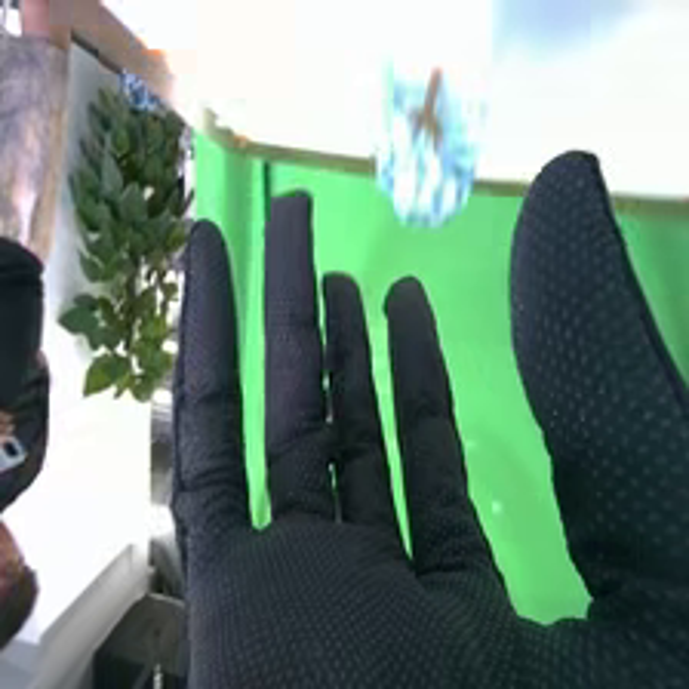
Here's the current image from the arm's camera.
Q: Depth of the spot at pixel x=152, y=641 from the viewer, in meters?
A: 2.82
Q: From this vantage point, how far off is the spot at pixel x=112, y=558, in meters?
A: 2.99
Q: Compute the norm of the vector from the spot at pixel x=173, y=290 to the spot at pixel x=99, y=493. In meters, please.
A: 1.12
